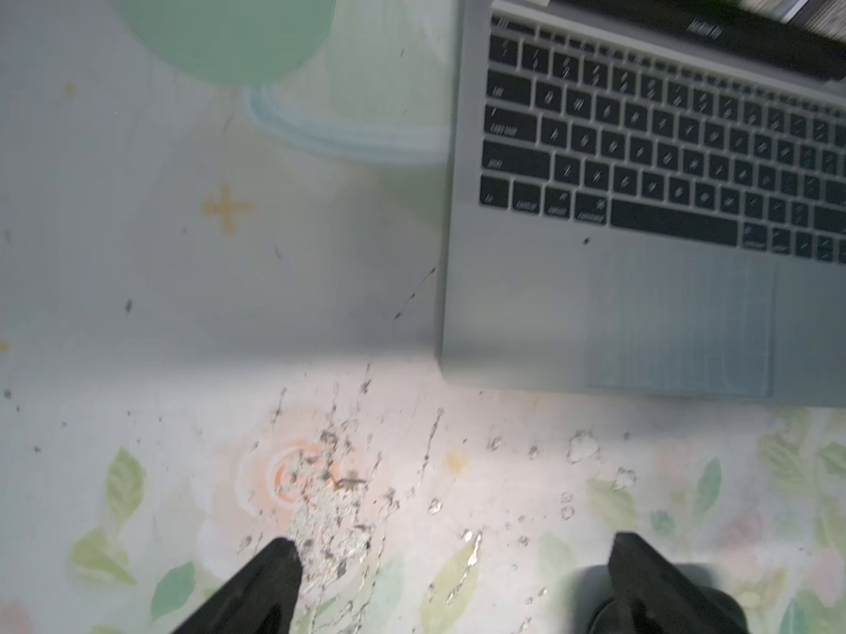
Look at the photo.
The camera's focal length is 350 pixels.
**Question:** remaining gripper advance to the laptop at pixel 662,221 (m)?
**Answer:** About 0.163 meters.

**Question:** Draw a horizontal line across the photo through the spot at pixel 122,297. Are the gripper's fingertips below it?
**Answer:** Yes.

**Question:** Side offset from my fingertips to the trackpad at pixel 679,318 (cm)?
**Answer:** Right: 14.0 centimeters.

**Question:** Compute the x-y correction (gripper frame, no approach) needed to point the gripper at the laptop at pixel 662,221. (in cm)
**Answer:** Right: 12.7 centimeters, up: 5.0 centimeters.

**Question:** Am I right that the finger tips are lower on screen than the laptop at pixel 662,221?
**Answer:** Yes.

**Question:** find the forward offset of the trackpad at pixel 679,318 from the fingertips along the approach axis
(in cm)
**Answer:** About 14.1 centimeters.

